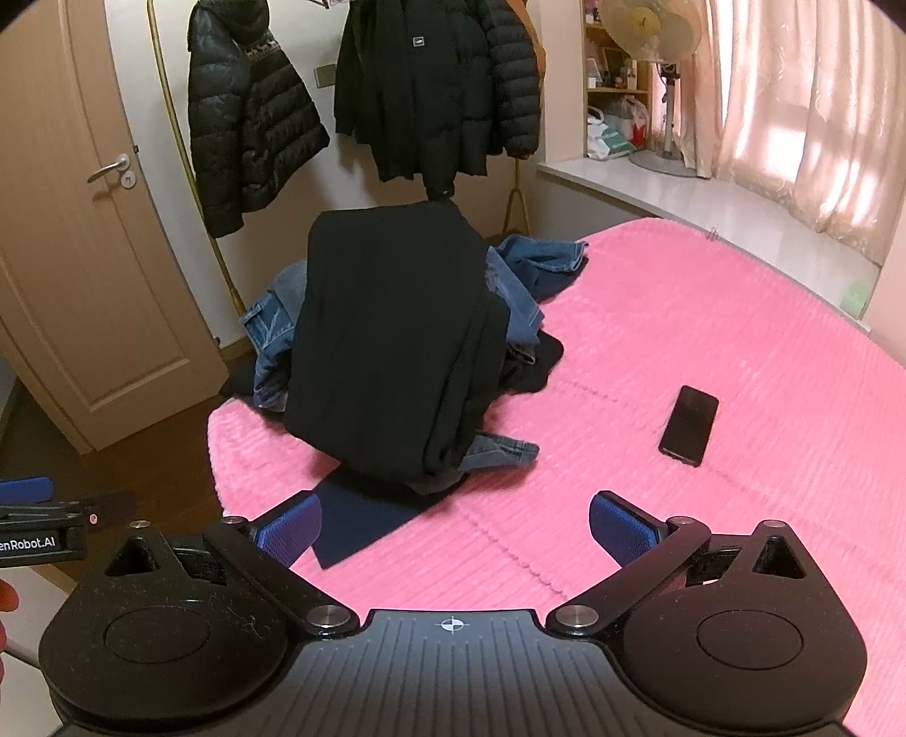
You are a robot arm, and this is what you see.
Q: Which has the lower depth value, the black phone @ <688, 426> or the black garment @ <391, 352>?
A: The black garment
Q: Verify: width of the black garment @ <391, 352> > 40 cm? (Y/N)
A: N
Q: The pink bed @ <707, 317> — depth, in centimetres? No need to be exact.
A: 82 cm
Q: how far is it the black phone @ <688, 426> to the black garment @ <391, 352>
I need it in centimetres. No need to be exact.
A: 49 cm
